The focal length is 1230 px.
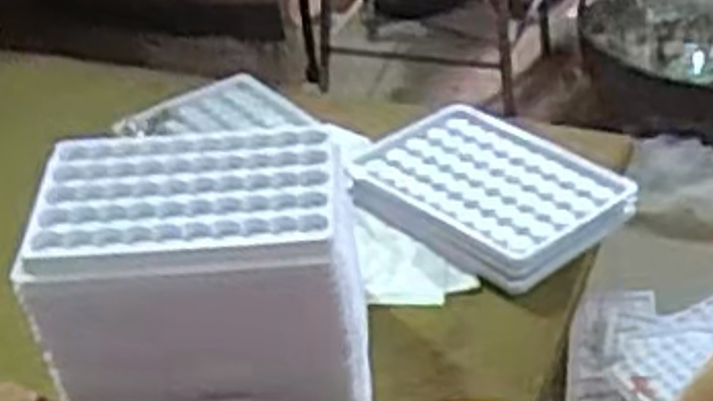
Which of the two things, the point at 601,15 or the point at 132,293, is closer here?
the point at 132,293

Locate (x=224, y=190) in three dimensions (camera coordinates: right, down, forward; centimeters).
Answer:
(-5.3, -0.4, 50.1)

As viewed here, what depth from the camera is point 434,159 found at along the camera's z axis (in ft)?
2.142

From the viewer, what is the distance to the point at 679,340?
42.64 inches

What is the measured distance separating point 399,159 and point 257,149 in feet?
0.467

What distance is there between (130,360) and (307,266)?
0.282 feet

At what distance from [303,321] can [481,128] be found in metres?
0.226

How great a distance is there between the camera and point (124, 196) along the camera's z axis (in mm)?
503

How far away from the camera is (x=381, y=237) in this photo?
626mm

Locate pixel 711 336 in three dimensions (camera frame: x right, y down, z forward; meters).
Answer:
(0.322, 0.123, 1.096)

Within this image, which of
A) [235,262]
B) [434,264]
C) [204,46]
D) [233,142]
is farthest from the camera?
[204,46]

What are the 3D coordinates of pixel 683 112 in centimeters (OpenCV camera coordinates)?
(48.2, -13.0, 180.1)

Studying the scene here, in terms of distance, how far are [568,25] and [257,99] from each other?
1628 mm

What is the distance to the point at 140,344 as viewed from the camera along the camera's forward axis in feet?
1.613

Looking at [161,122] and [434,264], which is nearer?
[434,264]

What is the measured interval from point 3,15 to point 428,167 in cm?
52.0

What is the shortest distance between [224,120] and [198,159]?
0.689 ft

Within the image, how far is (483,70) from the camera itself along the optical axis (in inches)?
84.10

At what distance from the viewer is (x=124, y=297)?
47.6 cm

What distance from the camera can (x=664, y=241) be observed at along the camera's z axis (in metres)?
1.753

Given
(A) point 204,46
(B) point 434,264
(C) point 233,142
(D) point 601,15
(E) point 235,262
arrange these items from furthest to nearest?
(D) point 601,15, (A) point 204,46, (B) point 434,264, (C) point 233,142, (E) point 235,262

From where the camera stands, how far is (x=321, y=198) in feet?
1.622

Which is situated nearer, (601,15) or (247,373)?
(247,373)
